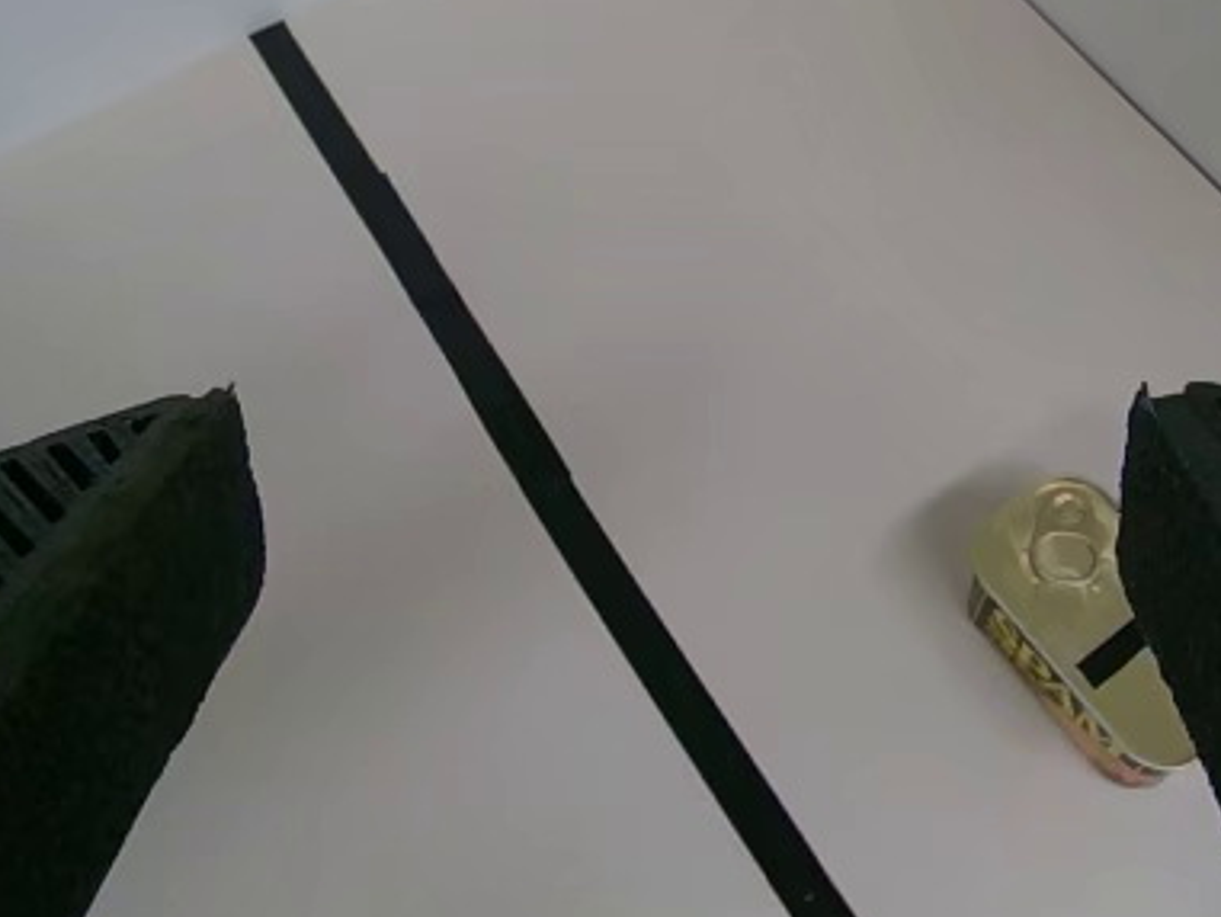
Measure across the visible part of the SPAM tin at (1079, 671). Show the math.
Real size: about 10.0 cm
Endpoints: (1021, 490), (1113, 777)
Size in pixels = sqrt((1113 - 1021)^2 + (777 - 490)^2) = 301 px
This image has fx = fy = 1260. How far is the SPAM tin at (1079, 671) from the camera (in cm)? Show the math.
Distance from the camera = focal length * real size / size in pixels = 1260 * 10.0 / 301 = 41.9 cm
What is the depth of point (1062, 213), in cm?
54.7
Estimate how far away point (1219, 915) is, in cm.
41.3
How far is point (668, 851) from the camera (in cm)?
42.8
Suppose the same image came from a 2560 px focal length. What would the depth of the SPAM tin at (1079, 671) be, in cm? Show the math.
Distance from the camera = focal length * real size / size in pixels = 2560 * 10.0 / 301 = 85.0 cm
